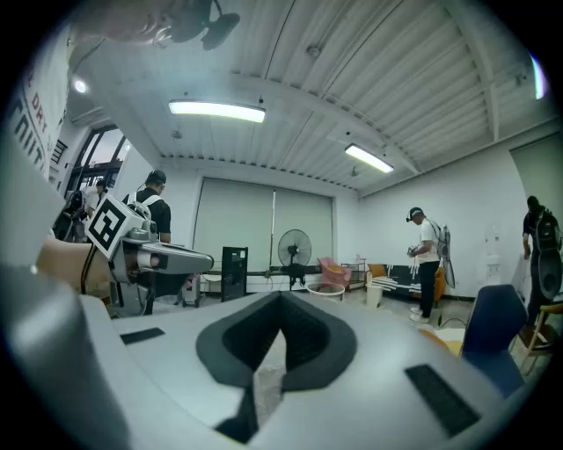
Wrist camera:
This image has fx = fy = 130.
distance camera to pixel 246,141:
2.15 meters.
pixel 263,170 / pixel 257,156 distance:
0.42 meters.
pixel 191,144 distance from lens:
2.07 meters.
